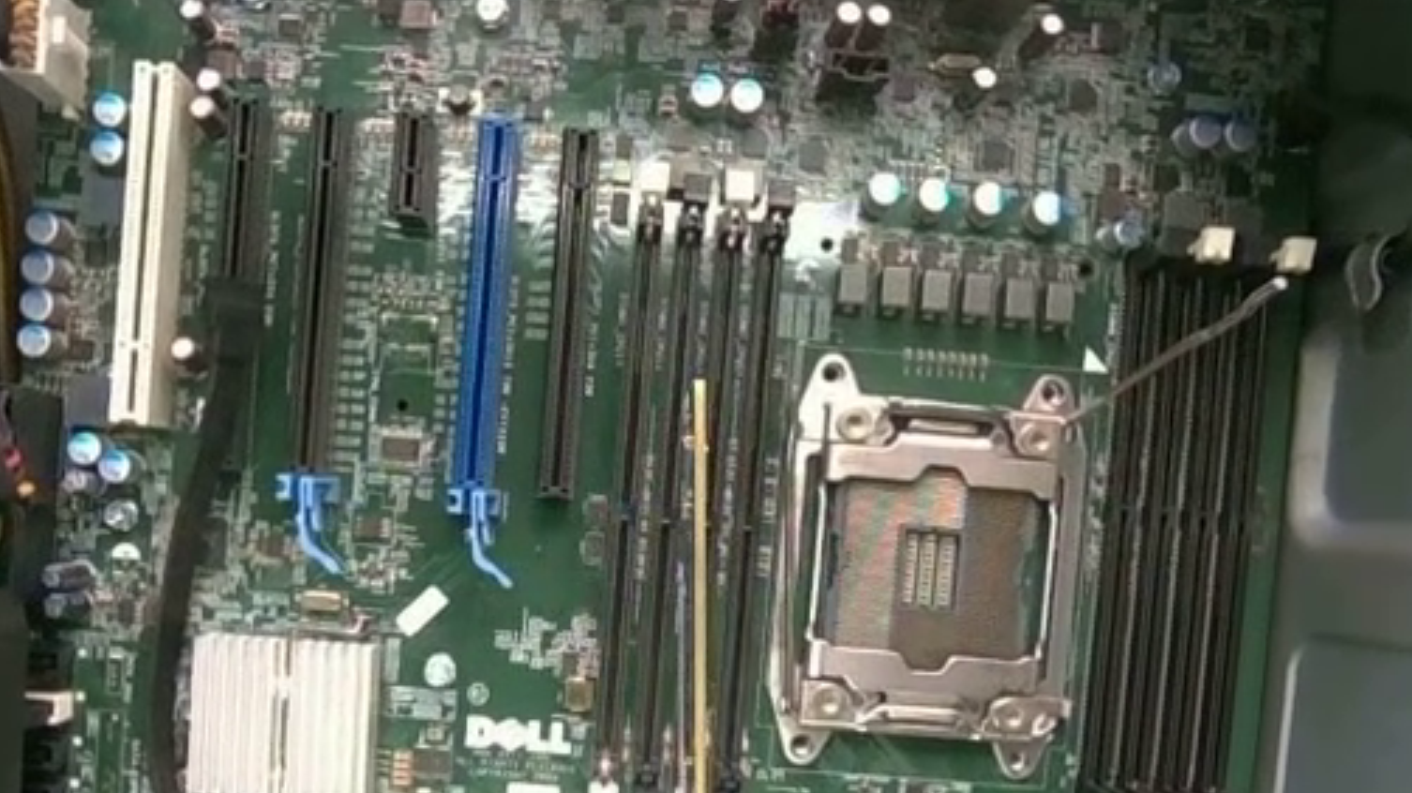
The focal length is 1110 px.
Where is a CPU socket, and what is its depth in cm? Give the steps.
Pixel: (926, 583)
Endpoints: (914, 736), (940, 402)
Size in the image = √((940 − 914)² + (736 − 402)²) = 335 px
Physical size ≈ 8.4 cm
Depth = focal length × physical size ÷ size in the image = 1110 × 8.4 ÷ 335 = 27.8 cm
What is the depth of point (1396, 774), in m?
0.240
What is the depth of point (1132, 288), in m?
0.278
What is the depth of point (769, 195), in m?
0.260
